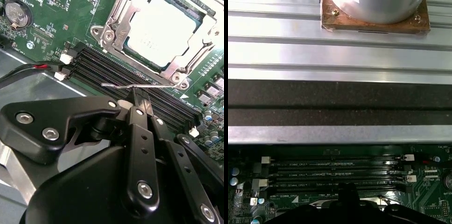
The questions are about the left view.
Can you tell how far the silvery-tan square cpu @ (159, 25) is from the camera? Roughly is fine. 14 cm
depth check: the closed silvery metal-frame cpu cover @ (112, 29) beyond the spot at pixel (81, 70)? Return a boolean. false
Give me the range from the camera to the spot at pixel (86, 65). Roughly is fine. 18 cm
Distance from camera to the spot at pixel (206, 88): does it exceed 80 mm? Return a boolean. true
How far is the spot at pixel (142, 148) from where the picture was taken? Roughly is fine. 9 cm
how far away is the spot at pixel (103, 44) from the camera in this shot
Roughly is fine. 16 cm
